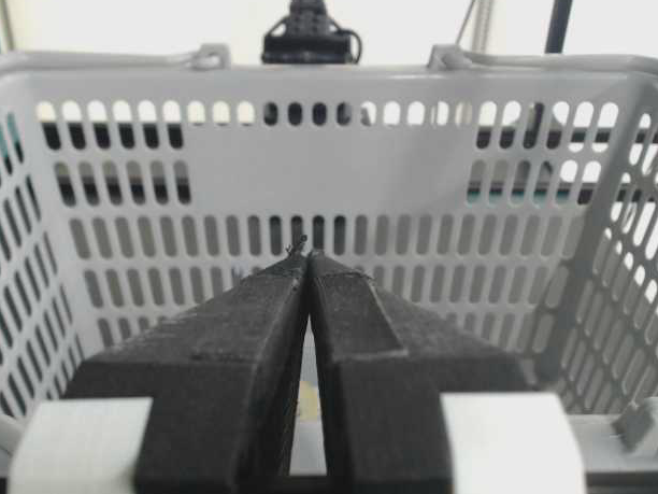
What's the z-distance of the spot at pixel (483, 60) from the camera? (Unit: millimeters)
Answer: 427 millimeters
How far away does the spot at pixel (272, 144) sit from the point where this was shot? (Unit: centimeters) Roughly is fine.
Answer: 46 centimeters
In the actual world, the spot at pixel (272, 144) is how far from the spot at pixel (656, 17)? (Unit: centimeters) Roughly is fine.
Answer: 81 centimeters
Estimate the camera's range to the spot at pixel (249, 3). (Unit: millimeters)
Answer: 1002 millimeters
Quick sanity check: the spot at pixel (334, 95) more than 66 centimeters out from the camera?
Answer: no
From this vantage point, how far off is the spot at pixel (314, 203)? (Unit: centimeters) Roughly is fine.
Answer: 49 centimeters
